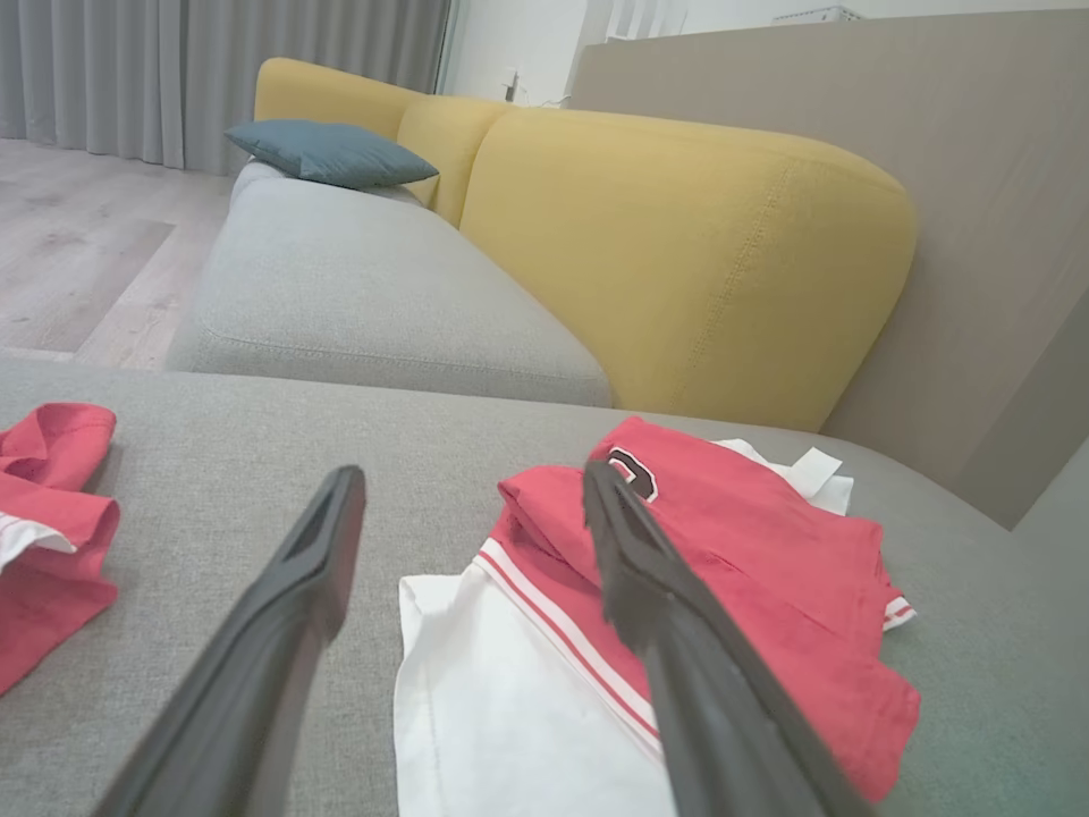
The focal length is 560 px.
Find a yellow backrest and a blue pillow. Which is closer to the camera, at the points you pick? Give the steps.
Yellow backrest: at (703, 239), depth ≈ 68.1 cm
Blue pillow: at (336, 154), depth ≈ 155.1 cm
Comparison: 68.1 < 155.1
Answer: yellow backrest
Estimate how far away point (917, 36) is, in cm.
74.6
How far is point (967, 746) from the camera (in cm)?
27.1
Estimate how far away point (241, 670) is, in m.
0.07
